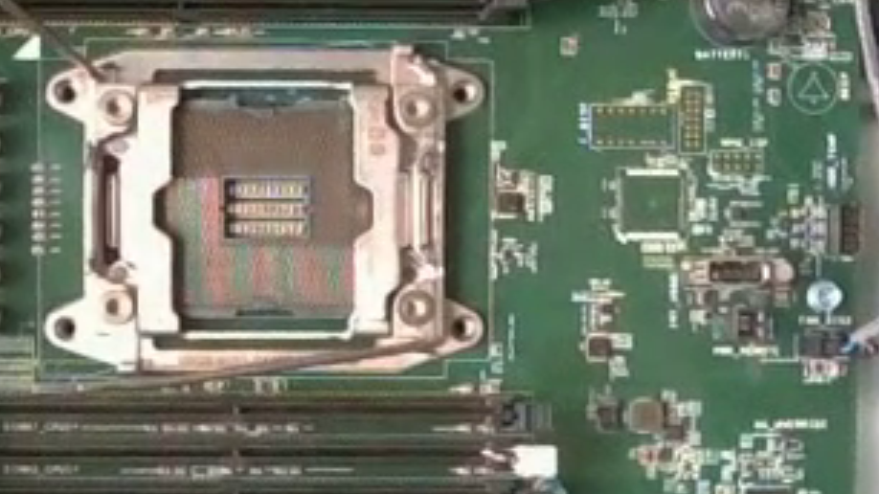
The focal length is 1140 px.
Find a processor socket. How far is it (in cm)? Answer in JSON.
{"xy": [262, 176], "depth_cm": 26.7}
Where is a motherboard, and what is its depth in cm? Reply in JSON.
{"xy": [216, 325], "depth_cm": 26.8}
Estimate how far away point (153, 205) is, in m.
0.27
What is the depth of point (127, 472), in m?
0.27
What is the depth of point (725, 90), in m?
0.27
